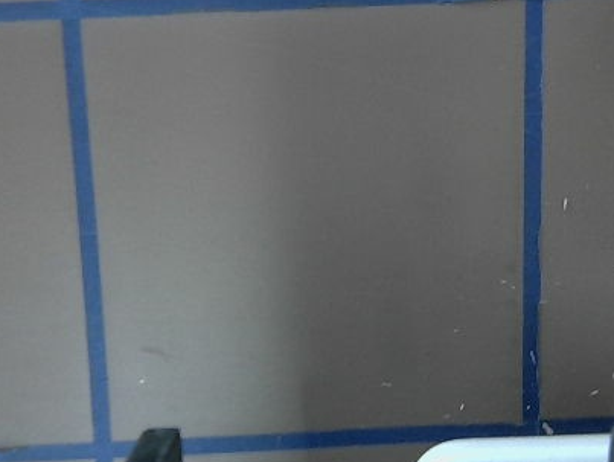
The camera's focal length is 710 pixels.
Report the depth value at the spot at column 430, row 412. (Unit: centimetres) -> From the lens, the spot at column 430, row 412 is about 39.1 cm away.
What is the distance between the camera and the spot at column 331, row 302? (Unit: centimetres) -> The depth of the spot at column 331, row 302 is 38.8 cm.
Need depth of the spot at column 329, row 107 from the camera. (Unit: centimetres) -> From the lens, the spot at column 329, row 107 is about 38.0 cm away.
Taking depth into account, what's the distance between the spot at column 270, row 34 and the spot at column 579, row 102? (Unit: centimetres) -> Measured point to point, the spot at column 270, row 34 and the spot at column 579, row 102 are 16.7 cm apart.
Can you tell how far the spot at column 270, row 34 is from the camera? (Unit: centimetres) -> The photo places the spot at column 270, row 34 at a depth of 37.8 cm.
